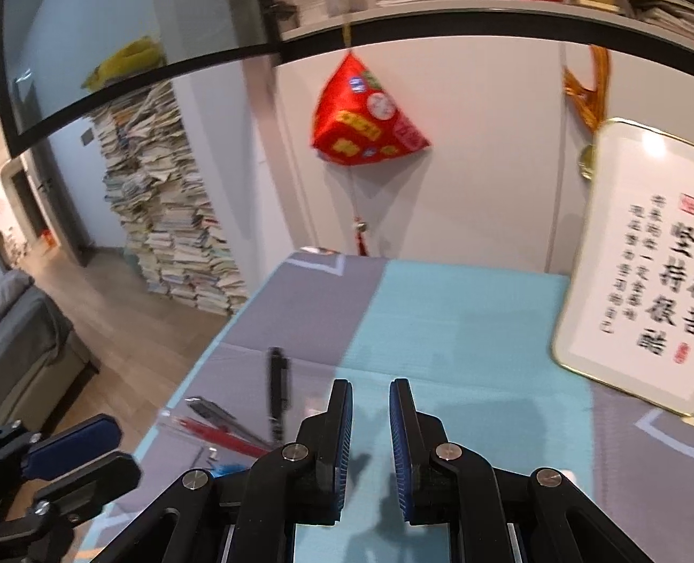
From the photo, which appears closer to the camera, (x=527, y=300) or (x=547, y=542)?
(x=547, y=542)

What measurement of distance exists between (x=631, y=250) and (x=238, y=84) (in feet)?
2.15

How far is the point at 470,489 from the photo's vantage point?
5.9 centimetres

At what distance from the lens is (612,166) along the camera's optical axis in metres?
0.20

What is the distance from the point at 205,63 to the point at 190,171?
0.51m

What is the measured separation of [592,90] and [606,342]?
0.39 metres

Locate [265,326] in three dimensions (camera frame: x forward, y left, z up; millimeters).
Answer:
(399, 102, -54)

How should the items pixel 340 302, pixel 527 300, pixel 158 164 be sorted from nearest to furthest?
pixel 527 300
pixel 340 302
pixel 158 164

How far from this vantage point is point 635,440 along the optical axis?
0.18 m

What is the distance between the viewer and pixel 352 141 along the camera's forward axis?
1.469ft

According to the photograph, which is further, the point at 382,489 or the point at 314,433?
the point at 382,489

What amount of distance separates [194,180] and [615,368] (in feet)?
3.30

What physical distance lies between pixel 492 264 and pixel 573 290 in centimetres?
38.2

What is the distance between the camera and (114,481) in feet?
0.29

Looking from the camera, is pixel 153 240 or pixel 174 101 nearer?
pixel 174 101

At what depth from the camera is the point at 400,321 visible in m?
0.36

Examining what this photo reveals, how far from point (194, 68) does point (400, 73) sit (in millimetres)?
331

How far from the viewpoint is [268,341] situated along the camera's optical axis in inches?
14.84

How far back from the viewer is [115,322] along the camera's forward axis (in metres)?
1.48

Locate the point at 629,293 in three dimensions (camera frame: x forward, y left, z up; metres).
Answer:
(0.210, -0.244, -0.006)

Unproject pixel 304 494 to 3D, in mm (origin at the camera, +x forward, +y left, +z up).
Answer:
(66, 11, -50)

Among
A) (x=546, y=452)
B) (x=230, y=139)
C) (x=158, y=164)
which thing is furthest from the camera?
(x=158, y=164)

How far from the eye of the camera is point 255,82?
53.9 centimetres
